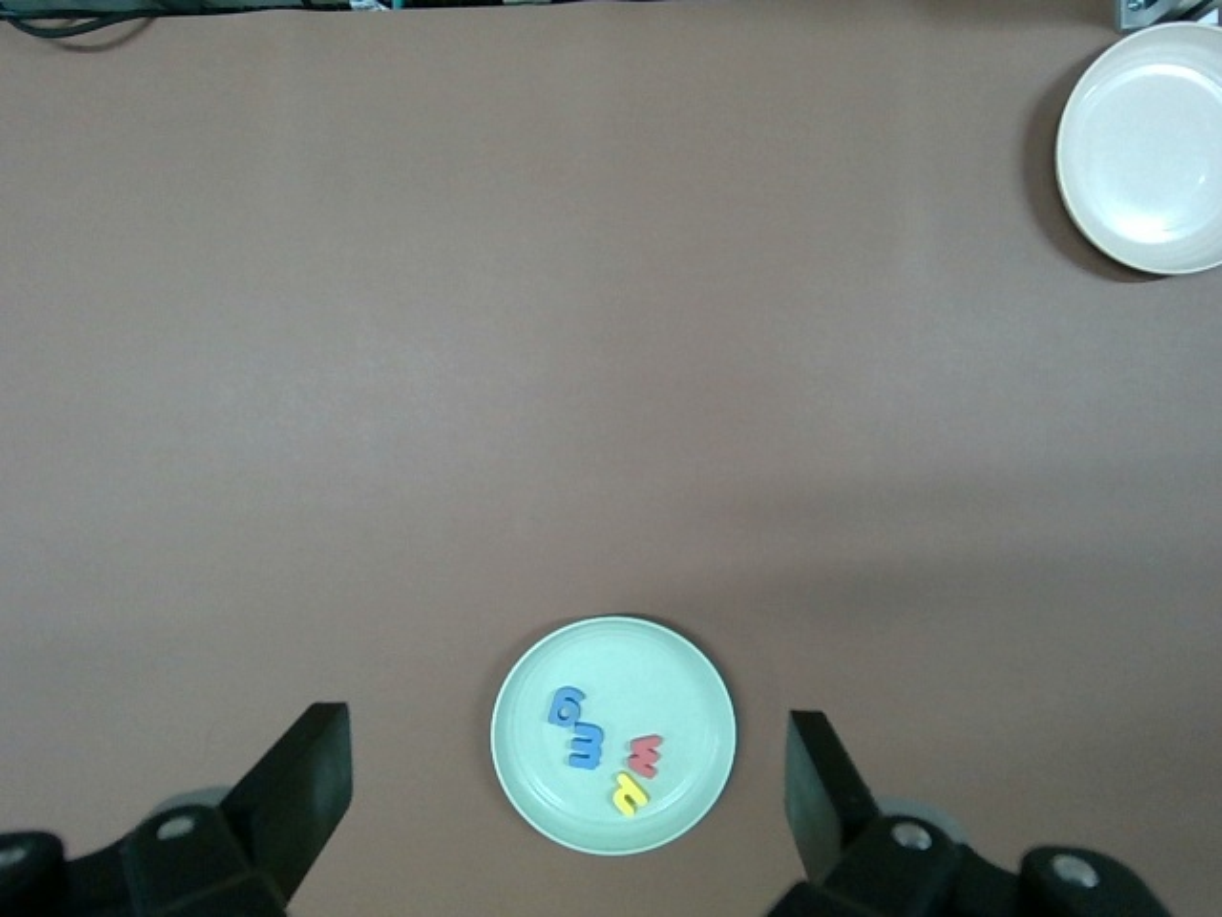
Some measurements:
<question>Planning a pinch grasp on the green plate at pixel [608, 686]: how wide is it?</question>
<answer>199 mm.</answer>
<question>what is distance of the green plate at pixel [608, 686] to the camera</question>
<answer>621 mm.</answer>
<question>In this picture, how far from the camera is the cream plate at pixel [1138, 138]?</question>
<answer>613 mm.</answer>
